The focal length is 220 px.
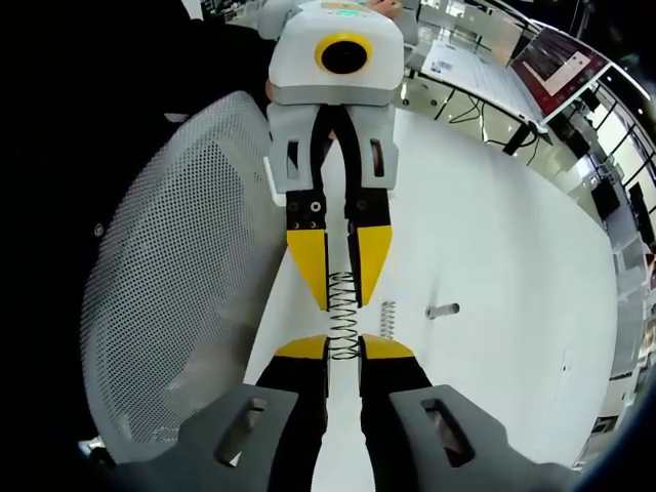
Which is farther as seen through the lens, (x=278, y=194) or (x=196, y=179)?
(x=196, y=179)

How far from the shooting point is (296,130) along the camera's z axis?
4.56 inches

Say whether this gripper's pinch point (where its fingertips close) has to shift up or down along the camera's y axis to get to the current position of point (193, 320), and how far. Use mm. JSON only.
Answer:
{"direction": "down", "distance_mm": 22}

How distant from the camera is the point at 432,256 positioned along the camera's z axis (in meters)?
0.274

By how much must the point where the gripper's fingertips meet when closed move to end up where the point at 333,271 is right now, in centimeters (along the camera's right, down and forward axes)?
(-0.7, -2.9, 13.5)

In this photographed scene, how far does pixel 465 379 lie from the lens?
207 mm

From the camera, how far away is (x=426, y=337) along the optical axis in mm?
232

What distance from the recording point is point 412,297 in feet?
0.824

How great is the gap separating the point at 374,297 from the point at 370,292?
13.4cm

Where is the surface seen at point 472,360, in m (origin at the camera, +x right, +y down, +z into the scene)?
(0.181, 0.156, 0.218)

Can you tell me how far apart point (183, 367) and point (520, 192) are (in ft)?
2.121

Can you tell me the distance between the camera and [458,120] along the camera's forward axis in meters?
1.674

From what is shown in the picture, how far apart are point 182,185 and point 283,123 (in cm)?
12.1

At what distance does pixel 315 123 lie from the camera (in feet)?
0.389

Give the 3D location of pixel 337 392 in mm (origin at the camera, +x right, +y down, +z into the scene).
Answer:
(2, 167, 204)

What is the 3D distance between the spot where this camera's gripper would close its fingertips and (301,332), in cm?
12.0

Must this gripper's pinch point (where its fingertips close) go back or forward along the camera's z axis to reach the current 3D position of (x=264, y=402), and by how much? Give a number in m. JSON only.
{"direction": "back", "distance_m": 0.075}

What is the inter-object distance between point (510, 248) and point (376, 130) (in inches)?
13.01

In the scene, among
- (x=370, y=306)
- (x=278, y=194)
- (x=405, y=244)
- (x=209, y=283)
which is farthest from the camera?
(x=405, y=244)

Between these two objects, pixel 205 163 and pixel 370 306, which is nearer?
pixel 205 163

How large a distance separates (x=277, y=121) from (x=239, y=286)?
8.04 inches

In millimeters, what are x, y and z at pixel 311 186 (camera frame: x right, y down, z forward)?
(-14, -32, 119)

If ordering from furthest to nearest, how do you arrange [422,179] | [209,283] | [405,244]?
1. [422,179]
2. [405,244]
3. [209,283]

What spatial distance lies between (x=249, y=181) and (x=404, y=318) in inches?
9.59

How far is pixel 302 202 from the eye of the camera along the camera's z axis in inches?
4.67

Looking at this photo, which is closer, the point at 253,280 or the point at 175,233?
the point at 175,233

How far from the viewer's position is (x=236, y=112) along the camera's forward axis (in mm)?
175
